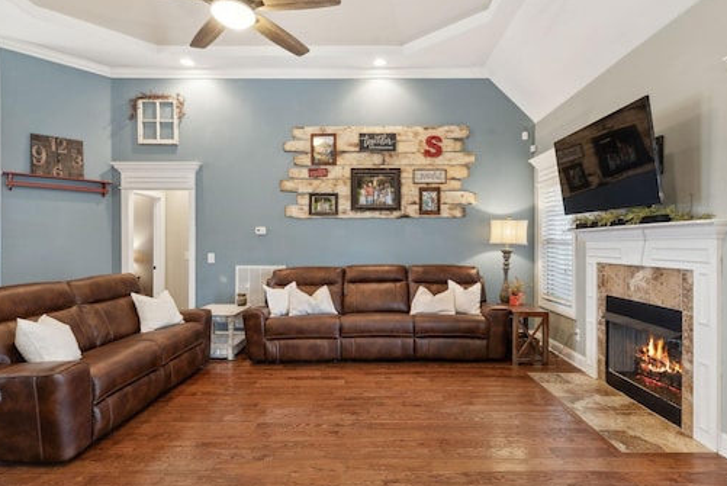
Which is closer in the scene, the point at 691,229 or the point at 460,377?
the point at 691,229

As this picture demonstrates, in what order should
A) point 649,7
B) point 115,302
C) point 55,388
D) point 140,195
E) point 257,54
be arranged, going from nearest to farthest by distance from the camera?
1. point 55,388
2. point 649,7
3. point 115,302
4. point 257,54
5. point 140,195

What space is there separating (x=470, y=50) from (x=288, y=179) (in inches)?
104

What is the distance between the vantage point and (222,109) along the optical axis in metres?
5.22

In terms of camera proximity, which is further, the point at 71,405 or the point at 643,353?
the point at 643,353

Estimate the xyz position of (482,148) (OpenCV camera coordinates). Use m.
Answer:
(1.53, -1.20, 5.11)

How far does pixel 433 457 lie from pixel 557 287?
9.59 ft

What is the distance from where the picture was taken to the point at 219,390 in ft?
11.3

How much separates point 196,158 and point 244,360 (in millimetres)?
2633

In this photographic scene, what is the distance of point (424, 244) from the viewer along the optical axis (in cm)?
510

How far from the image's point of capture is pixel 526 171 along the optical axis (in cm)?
505

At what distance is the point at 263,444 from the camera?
248 centimetres

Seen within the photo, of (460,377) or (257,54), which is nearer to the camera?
(460,377)

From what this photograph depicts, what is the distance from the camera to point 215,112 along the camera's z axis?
17.1ft

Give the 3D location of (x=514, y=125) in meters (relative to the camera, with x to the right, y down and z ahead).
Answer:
(1.94, -1.49, 5.10)

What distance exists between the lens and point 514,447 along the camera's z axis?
2371 mm

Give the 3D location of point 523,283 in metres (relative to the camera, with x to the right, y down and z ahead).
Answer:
(2.02, 0.52, 4.94)

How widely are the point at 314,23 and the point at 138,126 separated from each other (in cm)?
261

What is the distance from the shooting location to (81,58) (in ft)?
16.2

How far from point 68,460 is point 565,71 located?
5.00 meters

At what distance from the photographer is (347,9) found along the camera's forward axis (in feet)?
13.5

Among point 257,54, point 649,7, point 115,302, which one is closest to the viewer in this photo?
point 649,7

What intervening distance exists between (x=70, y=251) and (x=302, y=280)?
274 cm
